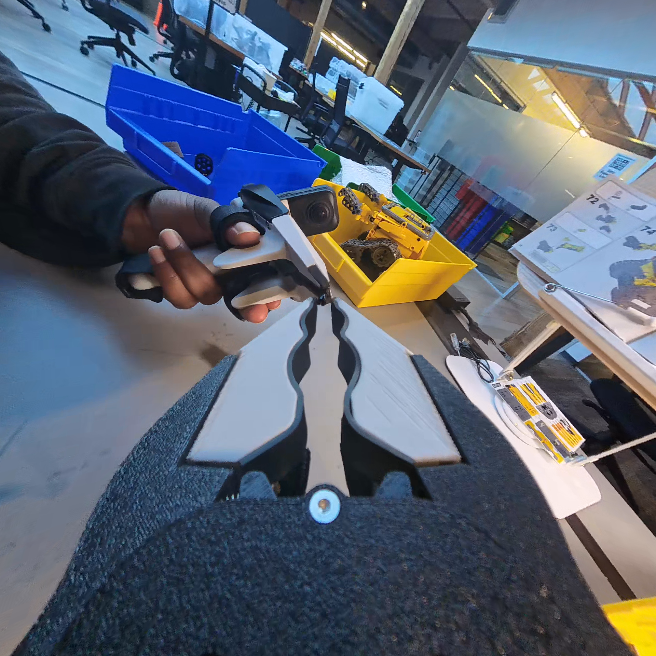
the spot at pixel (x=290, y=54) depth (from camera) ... 4797 millimetres
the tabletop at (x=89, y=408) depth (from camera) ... 180 millimetres
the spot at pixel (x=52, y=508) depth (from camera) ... 143 millimetres
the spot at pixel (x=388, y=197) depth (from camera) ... 666 millimetres
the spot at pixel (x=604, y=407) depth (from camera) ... 1465 millimetres
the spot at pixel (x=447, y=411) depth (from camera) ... 75 millimetres
